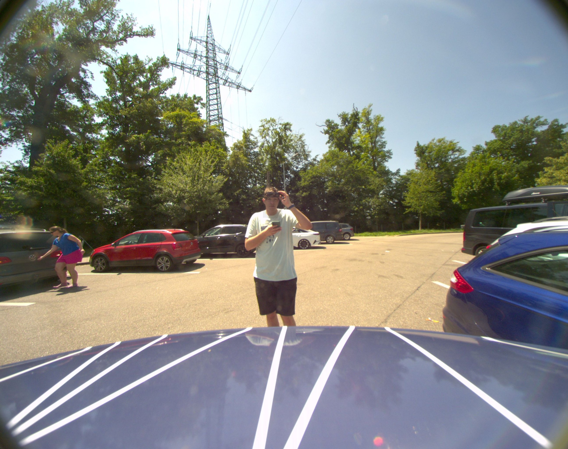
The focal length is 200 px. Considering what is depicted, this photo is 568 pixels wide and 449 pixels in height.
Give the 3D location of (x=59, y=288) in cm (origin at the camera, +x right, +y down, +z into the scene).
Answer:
(-598, 163, 528)

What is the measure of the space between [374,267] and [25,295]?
1031 cm

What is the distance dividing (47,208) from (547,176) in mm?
33258

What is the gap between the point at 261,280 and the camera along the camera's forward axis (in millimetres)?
1979

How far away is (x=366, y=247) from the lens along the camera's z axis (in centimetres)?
1306

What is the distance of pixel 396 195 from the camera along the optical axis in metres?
33.6

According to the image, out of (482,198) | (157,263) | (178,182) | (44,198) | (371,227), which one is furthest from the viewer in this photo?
(371,227)

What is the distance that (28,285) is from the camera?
198 inches

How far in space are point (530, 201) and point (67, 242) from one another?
12850mm

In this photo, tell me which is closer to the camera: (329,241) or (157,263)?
(157,263)

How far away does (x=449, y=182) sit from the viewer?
38138mm

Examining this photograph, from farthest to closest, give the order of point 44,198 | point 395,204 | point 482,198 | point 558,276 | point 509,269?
point 395,204, point 482,198, point 44,198, point 509,269, point 558,276

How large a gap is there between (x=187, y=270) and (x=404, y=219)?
126ft

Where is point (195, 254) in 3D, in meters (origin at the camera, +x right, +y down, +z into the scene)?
(-3.46, 1.08, 7.67)

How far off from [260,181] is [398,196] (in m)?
23.0

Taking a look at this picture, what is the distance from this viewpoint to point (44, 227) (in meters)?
16.3

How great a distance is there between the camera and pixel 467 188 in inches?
990

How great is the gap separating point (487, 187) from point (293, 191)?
23.2 meters

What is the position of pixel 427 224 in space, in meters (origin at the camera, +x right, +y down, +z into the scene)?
(25.77, -0.34, 36.11)

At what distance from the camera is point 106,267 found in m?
7.00

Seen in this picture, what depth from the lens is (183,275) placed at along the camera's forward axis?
276 inches

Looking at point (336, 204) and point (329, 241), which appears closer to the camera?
point (329, 241)
